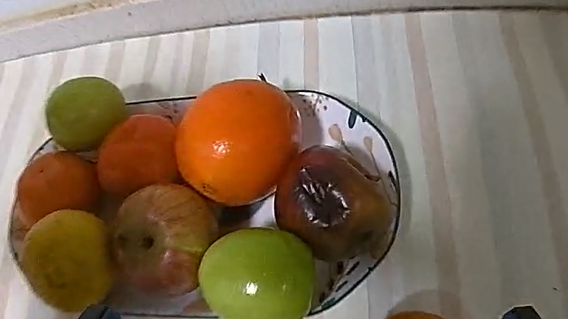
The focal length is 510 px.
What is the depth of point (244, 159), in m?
0.279
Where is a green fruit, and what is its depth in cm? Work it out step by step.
Position in the image: (259, 275)
Edges: (198, 278), (315, 278)
Size in pixels = 315 − 198 = 117 px
Actual size ≈ 5.9 cm
Distance from the camera = focal length × actual size / size in pixels = 510 × 5.9 / 117 = 25.7 cm
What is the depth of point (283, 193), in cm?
27.5
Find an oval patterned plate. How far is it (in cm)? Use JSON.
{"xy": [332, 121], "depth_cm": 34.3}
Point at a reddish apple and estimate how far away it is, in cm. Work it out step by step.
Position in the image: (164, 228)
Edges: (141, 290), (182, 184)
Size in pixels = √((182 − 141)² + (290 − 184)²) = 114 px
Actual size ≈ 6.4 cm
Distance from the camera = focal length × actual size / size in pixels = 510 × 6.4 / 114 = 28.6 cm
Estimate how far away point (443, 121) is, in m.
0.358
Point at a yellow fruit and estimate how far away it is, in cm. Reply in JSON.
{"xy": [65, 250], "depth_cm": 26.0}
